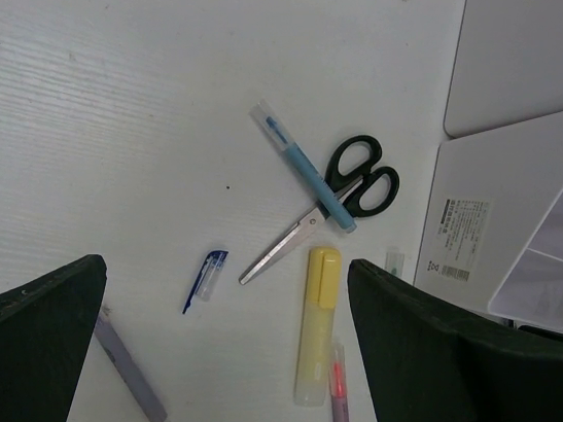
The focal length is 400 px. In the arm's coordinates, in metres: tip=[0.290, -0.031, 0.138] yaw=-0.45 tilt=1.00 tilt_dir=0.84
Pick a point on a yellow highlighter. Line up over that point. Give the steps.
Yellow highlighter: at (317, 324)
Spot straight below the gripper: (156, 254)
Gap right in the picture ~ 0.117 m
Gap up in the picture ~ -0.052 m
Picture right, in the arm's axes = (cos(yaw), sin(yaw)) = (cos(-0.45), sin(-0.45)) = (0.900, -0.435)
Picture up, in the arm's axes = (-sin(yaw), cos(yaw)) = (0.435, 0.900)
Move = gap right * picture right + gap up * picture up = 0.117 * (0.900, -0.435) + (-0.052) * (0.435, 0.900) = (0.083, -0.098) m
New position = tip + move = (0.290, -0.031) + (0.083, -0.098) = (0.373, -0.129) m
Distance to move = sqrt(0.083**2 + (-0.098)**2) = 0.128 m
Lined up before the move (within 0.02 m)? 0.128 >= 0.02, so no
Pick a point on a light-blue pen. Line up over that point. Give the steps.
Light-blue pen: at (303, 165)
Spot straight below the gripper: (156, 254)
Gap right in the picture ~ 0.102 m
Gap up in the picture ~ 0.064 m
Picture right, in the arm's axes = (cos(yaw), sin(yaw)) = (cos(-0.45), sin(-0.45)) = (0.900, -0.435)
Picture up, in the arm's axes = (-sin(yaw), cos(yaw)) = (0.435, 0.900)
Move = gap right * picture right + gap up * picture up = 0.102 * (0.900, -0.435) + 0.064 * (0.435, 0.900) = (0.120, 0.013) m
New position = tip + move = (0.290, -0.031) + (0.120, 0.013) = (0.410, -0.018) m
Distance to move = sqrt(0.120**2 + 0.013**2) = 0.121 m
Lined up before the move (within 0.02 m)? 0.121 >= 0.02, so no
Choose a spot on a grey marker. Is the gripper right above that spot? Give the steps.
Grey marker: at (130, 370)
Spot straight below the gripper: (156, 254)
Gap right in the picture ~ -0.016 m
Gap up in the picture ~ -0.072 m
Picture right, in the arm's axes = (cos(yaw), sin(yaw)) = (cos(-0.45), sin(-0.45)) = (0.900, -0.435)
Picture up, in the arm's axes = (-sin(yaw), cos(yaw)) = (0.435, 0.900)
Move = gap right * picture right + gap up * picture up = -0.016 * (0.900, -0.435) + (-0.072) * (0.435, 0.900) = (-0.046, -0.058) m
New position = tip + move = (0.290, -0.031) + (-0.046, -0.058) = (0.244, -0.089) m
Distance to move = sqrt((-0.046)**2 + (-0.058)**2) = 0.074 m
Lined up (within 0.02 m)? 0.074 >= 0.02, so no
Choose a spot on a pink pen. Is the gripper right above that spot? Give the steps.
Pink pen: at (339, 409)
Spot straight below the gripper: (156, 254)
Gap right in the picture ~ 0.141 m
Gap up in the picture ~ -0.120 m
Picture right, in the arm's axes = (cos(yaw), sin(yaw)) = (cos(-0.45), sin(-0.45)) = (0.900, -0.435)
Picture up, in the arm's axes = (-sin(yaw), cos(yaw)) = (0.435, 0.900)
Move = gap right * picture right + gap up * picture up = 0.141 * (0.900, -0.435) + (-0.120) * (0.435, 0.900) = (0.075, -0.169) m
New position = tip + move = (0.290, -0.031) + (0.075, -0.169) = (0.365, -0.200) m
Distance to move = sqrt(0.075**2 + (-0.169)**2) = 0.185 m
Lined up (within 0.02 m)? 0.185 >= 0.02, so no
